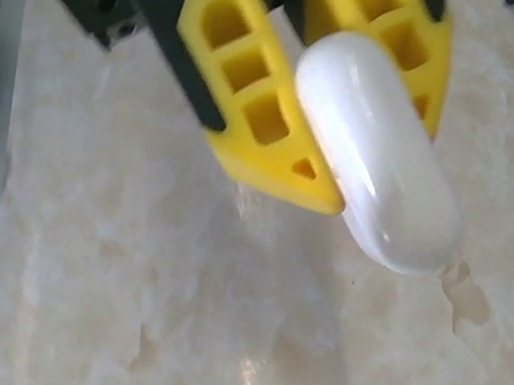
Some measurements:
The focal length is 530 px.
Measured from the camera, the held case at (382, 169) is 112 mm away.
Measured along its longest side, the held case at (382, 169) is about 57 mm.
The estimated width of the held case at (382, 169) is 23 mm.
